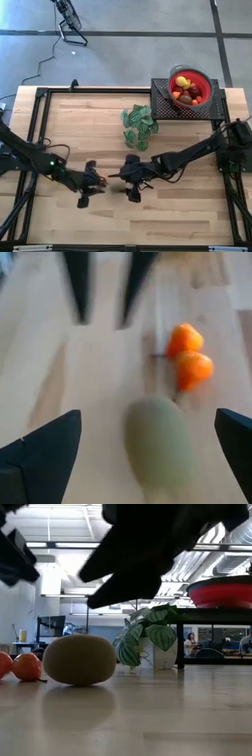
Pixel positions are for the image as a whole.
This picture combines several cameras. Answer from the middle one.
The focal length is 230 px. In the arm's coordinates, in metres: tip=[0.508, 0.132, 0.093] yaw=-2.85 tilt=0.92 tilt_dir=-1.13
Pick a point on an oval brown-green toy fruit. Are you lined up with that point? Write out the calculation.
Oval brown-green toy fruit: at (161, 440)
Where the gripper would land if lowered vertically: (165, 458)
Gap right in the picture ≈ -0.002 m
Gap up in the picture ≈ 0.014 m
Picture right, in the arm's axes = (cos(yaw), sin(yaw)) = (cos(-2.85), sin(-2.85)) = (-0.958, -0.287)
Picture up, in the arm's axes = (-sin(yaw), cos(yaw)) = (0.287, -0.958)
Move = gap right * picture right + gap up * picture up = -0.002 * (-0.958, -0.287) + 0.014 * (0.287, -0.958) = (0.006, -0.013) m
Goal = tip + move = (0.508, 0.132) + (0.006, -0.013) = (0.514, 0.119) m
Length of the move = sqrt(0.006^2 + (-0.013)^2) = 0.014 m
Lined up (within 0.02 m)? 0.014 < 0.02, so yes
